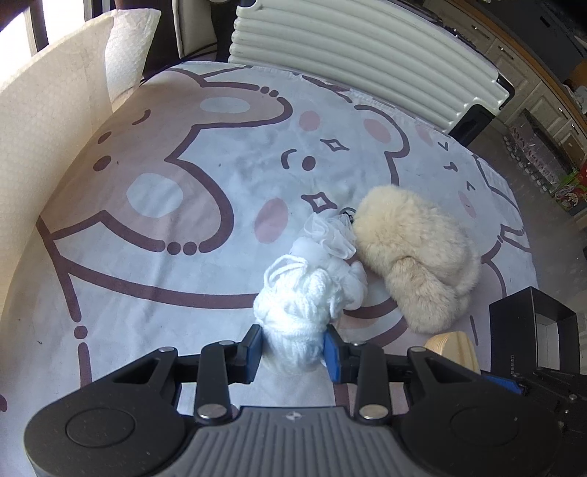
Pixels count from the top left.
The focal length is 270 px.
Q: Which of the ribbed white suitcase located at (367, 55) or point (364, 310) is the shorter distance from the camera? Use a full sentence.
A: Of the ribbed white suitcase located at (367, 55) and point (364, 310), the one in front from the camera's view is point (364, 310).
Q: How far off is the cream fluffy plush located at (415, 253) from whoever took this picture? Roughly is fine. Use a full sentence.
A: The range from the camera to the cream fluffy plush located at (415, 253) is 8 inches.
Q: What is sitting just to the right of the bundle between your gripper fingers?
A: It is a fluffy, cream-coloured item that looks like a soft plush.
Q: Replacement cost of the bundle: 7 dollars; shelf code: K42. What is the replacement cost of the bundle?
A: 7 dollars
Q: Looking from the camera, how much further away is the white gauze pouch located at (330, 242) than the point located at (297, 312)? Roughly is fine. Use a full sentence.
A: From the viewpoint, the white gauze pouch located at (330, 242) is farther than the point located at (297, 312) by approximately 3 inches.
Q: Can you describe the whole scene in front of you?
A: Your black gripper is reaching over a pale surface printed with brown outlines and rounded spots, with a white, gauzy bundle between its fingers. A fluffy cream item lies beside the bundle, and a ribbed white panel stands at the far edge. A black open box is at the right, and wooden drawers or cabinet fronts show in the top right corner.
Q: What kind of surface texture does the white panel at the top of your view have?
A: Horizontal raised ribs
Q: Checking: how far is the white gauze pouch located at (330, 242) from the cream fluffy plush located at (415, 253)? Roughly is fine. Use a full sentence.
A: From the white gauze pouch located at (330, 242) to the cream fluffy plush located at (415, 253) it is 3 inches.
